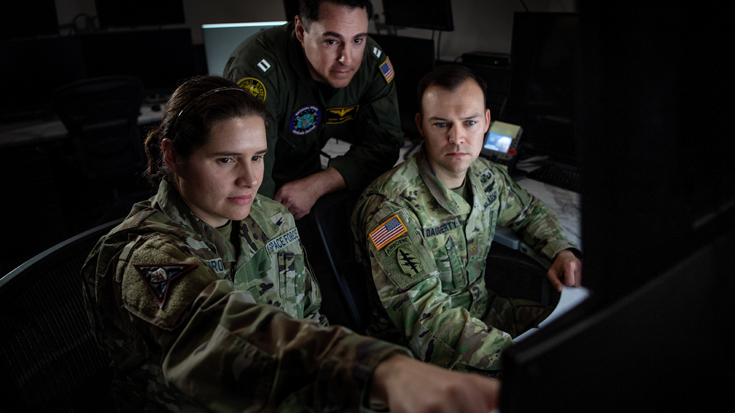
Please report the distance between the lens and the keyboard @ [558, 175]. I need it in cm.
215.1 cm
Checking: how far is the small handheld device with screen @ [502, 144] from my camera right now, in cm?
225.5 cm
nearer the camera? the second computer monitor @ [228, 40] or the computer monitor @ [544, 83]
the computer monitor
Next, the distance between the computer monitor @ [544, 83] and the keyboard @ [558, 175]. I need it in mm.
299 mm
